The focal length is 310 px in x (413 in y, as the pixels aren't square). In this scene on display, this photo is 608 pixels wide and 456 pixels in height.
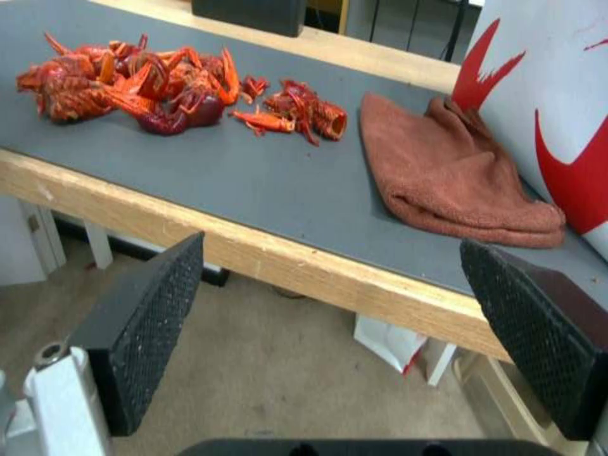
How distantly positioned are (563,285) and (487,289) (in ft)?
0.073

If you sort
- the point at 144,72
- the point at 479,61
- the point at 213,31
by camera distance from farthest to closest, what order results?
the point at 213,31 > the point at 479,61 > the point at 144,72

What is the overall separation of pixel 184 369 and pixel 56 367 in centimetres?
106.2

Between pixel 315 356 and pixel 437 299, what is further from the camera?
pixel 315 356

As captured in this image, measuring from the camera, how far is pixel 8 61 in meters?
0.330

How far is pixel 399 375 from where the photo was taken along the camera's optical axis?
1108 mm

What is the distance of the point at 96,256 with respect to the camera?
3.896ft

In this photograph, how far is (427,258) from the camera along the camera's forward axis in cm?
21.4

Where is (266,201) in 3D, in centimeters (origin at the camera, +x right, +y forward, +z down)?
(-2.9, 23.1, -1.8)

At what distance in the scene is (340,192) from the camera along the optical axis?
0.256m

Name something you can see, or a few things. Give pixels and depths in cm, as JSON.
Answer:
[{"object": "red-and-white bag", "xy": [557, 115], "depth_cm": 27.7}]

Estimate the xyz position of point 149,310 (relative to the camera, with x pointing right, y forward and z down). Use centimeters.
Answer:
(-4.1, 8.1, 1.5)

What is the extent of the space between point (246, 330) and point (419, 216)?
1000mm

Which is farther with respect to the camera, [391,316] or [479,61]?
[479,61]

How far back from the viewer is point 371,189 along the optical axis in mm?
267

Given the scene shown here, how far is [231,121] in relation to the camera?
1.036ft

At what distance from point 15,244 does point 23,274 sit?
103 millimetres

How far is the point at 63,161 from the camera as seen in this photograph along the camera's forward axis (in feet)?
0.728
